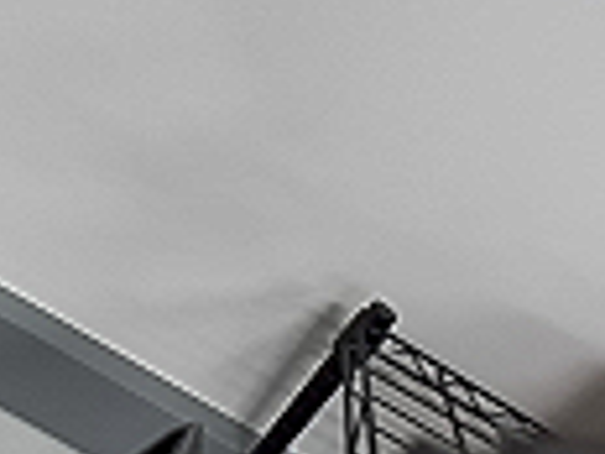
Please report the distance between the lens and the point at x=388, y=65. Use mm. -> About 388 millimetres.
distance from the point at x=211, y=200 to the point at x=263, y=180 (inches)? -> 2.2 inches or so.
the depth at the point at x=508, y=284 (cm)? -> It's roughly 46.0 centimetres from the lens.
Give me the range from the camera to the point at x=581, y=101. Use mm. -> Roughly 397 millimetres.
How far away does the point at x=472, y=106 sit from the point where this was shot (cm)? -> Estimated at 40.0 centimetres.
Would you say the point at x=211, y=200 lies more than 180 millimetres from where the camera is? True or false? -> True
